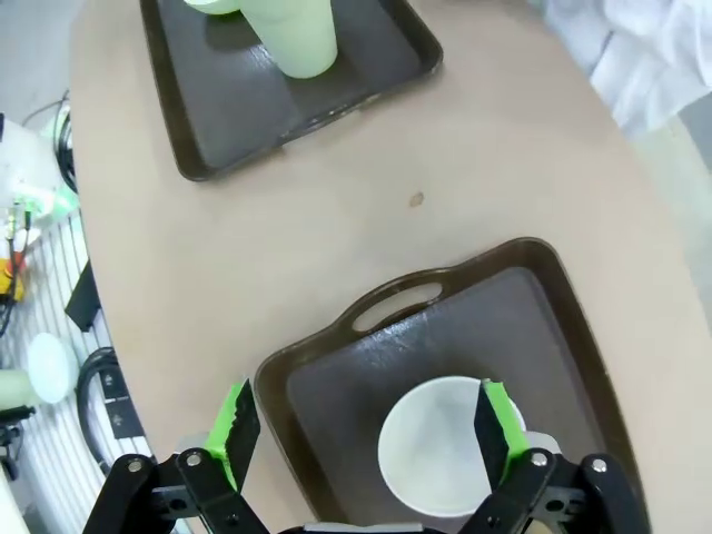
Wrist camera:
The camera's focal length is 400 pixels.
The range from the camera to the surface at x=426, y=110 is 37 cm.
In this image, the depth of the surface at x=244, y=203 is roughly 38 cm.
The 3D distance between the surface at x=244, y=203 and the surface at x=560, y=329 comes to 32 cm.
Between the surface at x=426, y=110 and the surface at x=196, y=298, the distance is 29 cm.
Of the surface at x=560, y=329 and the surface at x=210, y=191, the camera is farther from the surface at x=210, y=191.
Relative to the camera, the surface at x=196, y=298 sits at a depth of 37 cm.
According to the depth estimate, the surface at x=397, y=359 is 34 cm from the camera.
